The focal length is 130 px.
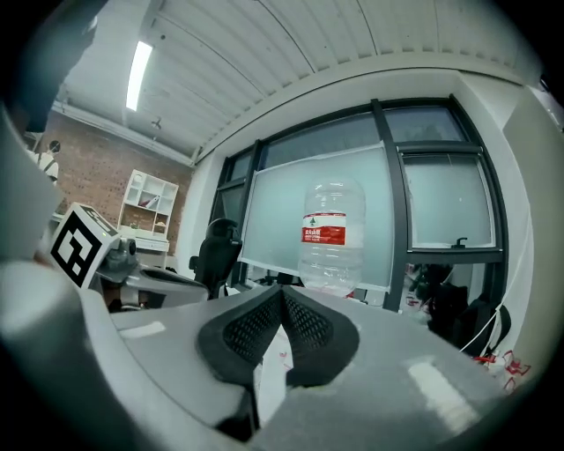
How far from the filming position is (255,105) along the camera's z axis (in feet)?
4.771

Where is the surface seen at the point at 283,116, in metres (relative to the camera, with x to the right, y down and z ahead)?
(0.004, -1.285, 1.351)

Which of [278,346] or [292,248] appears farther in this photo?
[292,248]

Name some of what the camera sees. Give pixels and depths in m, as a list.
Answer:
- bottle (330, 232): 0.384 m

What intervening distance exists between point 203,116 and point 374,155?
94.78 inches

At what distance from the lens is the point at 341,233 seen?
37.4 centimetres

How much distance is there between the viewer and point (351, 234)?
377 millimetres

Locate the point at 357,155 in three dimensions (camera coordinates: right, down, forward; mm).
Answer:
(658, -603, 1016)

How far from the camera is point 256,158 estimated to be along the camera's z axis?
1757 millimetres

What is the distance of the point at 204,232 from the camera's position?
2.062 m

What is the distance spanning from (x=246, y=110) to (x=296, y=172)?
4.170 feet

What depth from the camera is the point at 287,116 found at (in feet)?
4.409

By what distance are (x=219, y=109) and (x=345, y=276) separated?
2.417m

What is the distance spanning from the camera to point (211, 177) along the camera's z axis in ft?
6.928

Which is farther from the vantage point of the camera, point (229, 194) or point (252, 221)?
point (229, 194)

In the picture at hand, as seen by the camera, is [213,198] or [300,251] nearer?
[300,251]

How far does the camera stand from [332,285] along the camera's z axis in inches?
14.93

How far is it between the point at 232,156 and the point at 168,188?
145.6cm
